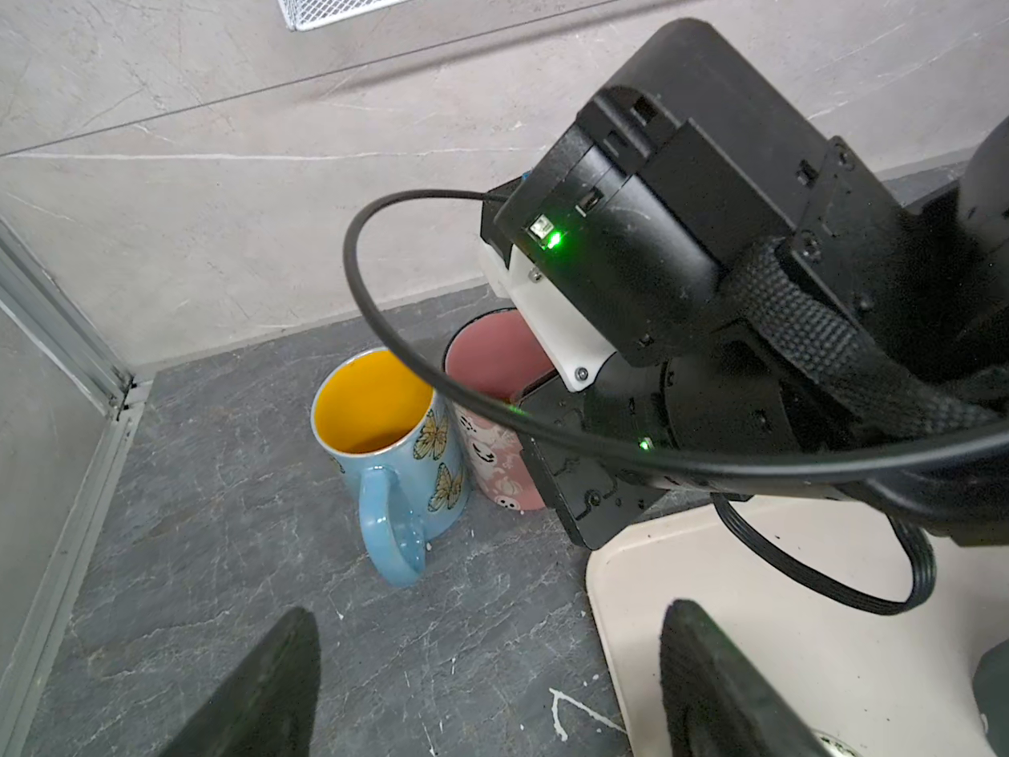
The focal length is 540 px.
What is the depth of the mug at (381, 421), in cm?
36.2
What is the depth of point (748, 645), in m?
0.32
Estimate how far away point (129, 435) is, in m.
0.53
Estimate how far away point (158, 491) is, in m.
0.47
